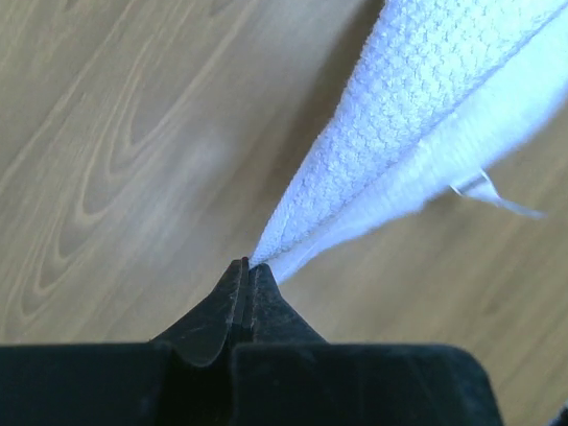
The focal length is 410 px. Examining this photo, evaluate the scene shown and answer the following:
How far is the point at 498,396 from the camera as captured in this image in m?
0.33

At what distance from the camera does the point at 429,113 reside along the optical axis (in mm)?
184

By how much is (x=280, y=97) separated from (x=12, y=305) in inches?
9.24

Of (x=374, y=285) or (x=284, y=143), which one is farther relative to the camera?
(x=374, y=285)

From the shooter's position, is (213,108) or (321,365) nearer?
(321,365)

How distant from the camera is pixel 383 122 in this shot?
17.1 centimetres

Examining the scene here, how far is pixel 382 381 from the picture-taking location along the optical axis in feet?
0.10

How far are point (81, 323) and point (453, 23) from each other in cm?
28.8

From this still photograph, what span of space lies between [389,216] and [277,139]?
95mm

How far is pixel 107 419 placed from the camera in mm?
29

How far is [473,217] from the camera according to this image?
29.6 cm

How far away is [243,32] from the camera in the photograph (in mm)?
259

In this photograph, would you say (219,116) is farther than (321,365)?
Yes

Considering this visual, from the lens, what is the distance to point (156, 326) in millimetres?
288

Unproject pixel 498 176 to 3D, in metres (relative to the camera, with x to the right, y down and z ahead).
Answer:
(0.151, -0.025, 0.292)

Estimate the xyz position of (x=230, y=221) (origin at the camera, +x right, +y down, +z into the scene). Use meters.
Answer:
(-0.037, 0.006, 0.280)

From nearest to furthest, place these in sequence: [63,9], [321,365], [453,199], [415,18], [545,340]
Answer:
1. [321,365]
2. [415,18]
3. [63,9]
4. [453,199]
5. [545,340]

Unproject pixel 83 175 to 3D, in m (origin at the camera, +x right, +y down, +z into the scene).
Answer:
(-0.133, -0.025, 0.265)

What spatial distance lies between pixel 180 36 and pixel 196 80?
2.9 centimetres

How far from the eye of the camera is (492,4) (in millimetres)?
181

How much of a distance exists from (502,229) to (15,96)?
34.3 centimetres

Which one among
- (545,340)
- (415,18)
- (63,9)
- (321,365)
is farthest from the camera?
(545,340)

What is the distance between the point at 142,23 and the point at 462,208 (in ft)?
0.81
